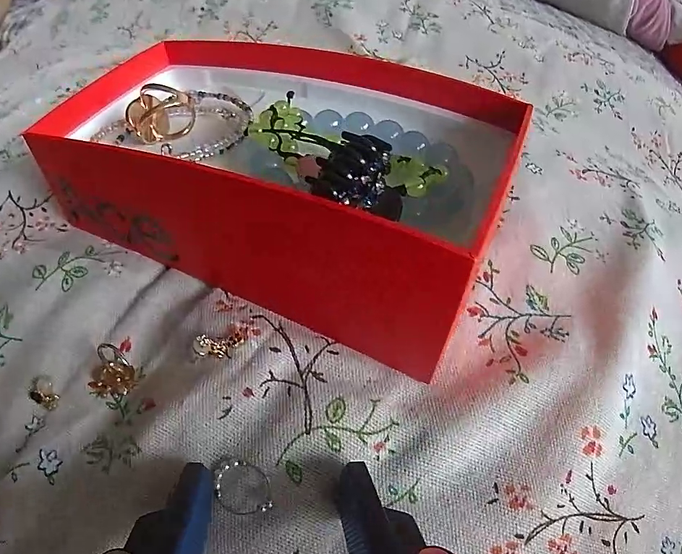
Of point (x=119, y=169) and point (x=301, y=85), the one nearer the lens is point (x=119, y=169).
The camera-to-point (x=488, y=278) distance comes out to 16.8cm.
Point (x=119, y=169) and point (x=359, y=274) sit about 8.7cm from each other.
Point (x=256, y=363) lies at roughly 13.3cm from the camera.
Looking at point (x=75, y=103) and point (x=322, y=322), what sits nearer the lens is point (x=322, y=322).
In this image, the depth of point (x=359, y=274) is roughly 11.4cm.
